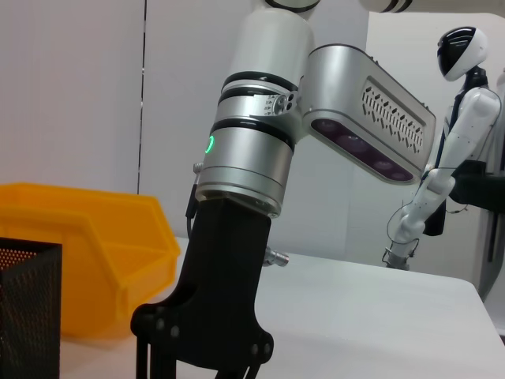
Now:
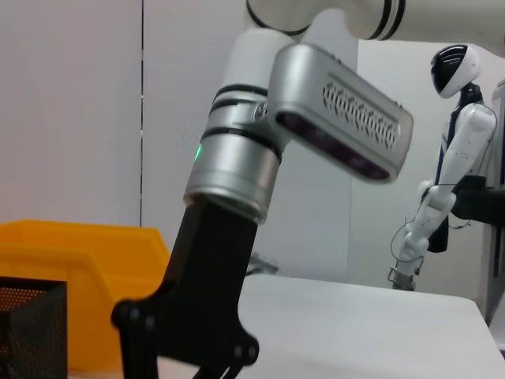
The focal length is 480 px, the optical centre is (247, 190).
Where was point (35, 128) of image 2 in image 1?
[32, 88]
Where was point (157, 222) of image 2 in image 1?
[155, 192]
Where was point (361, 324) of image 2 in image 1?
[359, 301]
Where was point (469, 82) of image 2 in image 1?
[476, 65]
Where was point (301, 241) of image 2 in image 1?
[301, 217]
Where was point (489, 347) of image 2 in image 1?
[488, 329]
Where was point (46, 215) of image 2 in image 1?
[41, 179]
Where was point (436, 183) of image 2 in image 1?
[436, 166]
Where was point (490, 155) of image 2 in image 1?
[492, 141]
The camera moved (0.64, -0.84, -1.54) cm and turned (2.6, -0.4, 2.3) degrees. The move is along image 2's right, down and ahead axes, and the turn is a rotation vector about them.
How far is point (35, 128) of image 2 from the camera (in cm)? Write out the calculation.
Match in image 1: (32, 88)
Lens distortion: small
Without the rotation = (32, 88) rotated by (-2.6, 0.4, -2.3) degrees = (34, 119)
Parallax in y = 119 - 128 = -9 px, too small to triangulate
Depth ~ 66.8 cm
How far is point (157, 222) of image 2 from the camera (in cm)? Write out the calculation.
Match in image 1: (155, 192)
Lens distortion: small
Without the rotation = (155, 192) rotated by (-2.6, 0.4, -2.3) degrees = (159, 217)
Parallax in y = 217 - 222 = -5 px, too small to triangulate
Depth ~ 93.7 cm
